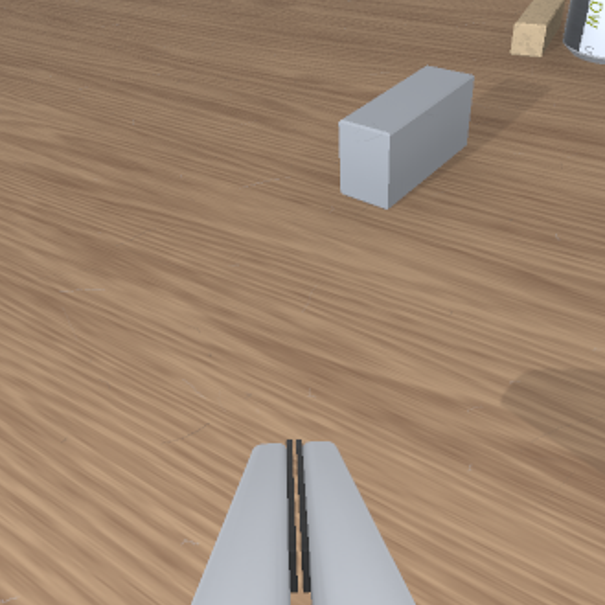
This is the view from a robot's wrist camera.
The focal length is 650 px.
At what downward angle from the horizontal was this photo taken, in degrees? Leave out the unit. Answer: 40
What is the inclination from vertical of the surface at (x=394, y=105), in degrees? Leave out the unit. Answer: 90
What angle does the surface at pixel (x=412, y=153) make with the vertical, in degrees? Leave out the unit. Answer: 0
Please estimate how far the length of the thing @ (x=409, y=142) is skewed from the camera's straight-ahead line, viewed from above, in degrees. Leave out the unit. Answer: 42
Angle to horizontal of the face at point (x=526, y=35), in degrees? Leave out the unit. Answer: 89
